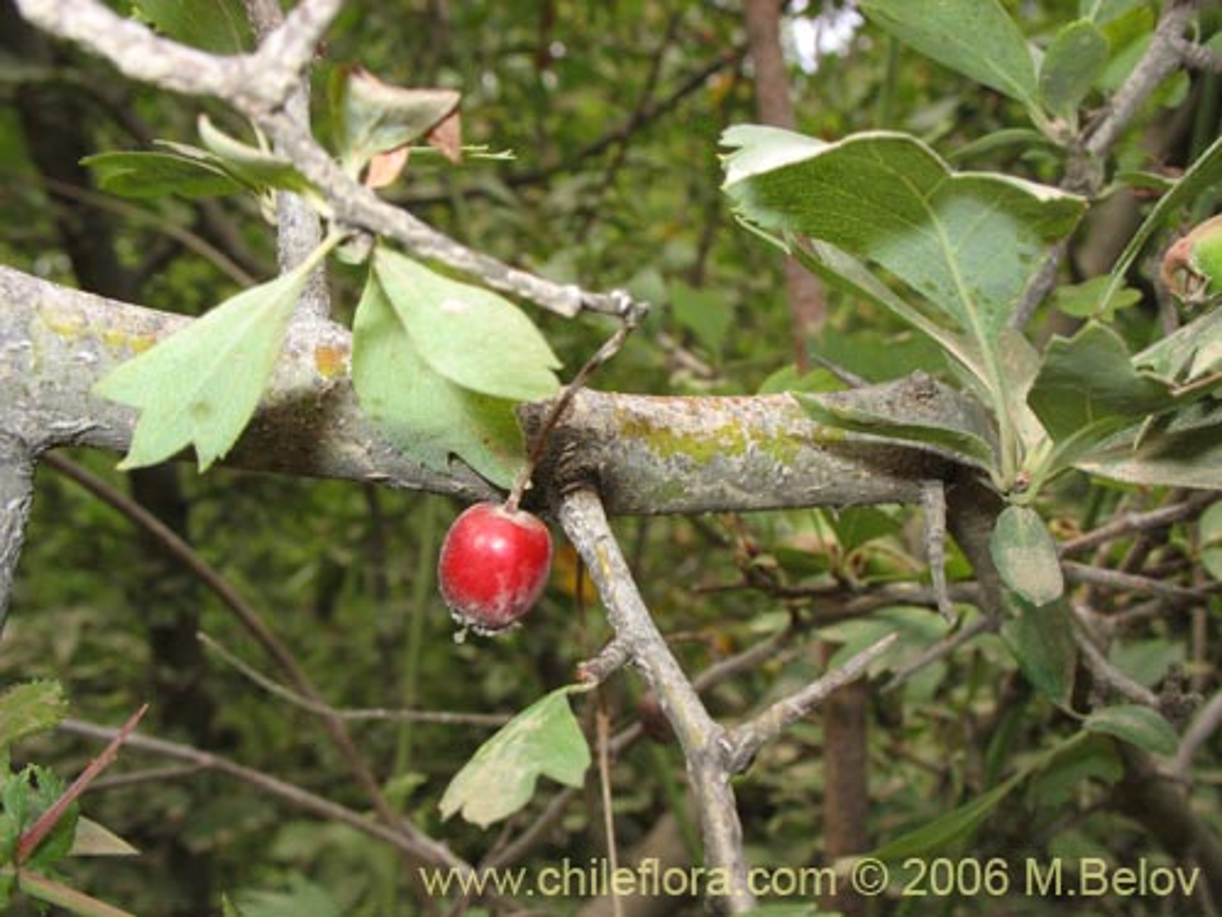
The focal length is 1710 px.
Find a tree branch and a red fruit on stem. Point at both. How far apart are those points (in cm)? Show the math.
Tree branch: at (274, 788), depth ≈ 20.9 cm
Red fruit on stem: at (494, 566), depth ≈ 11.8 cm
Difference across the image ≈ 4.7 cm
Depth difference = 20.9 − 11.8 = 9.1 cm
Total distance = √(difference across the image² + depth difference²) = √(4.7² + 9.1²) = 10.2 cm
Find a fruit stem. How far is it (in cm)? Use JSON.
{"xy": [570, 394], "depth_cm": 11.2}
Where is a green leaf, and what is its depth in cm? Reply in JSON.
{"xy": [903, 216], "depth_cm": 11.5}
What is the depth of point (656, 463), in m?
0.125
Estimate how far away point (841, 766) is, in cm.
21.9
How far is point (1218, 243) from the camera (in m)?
0.121
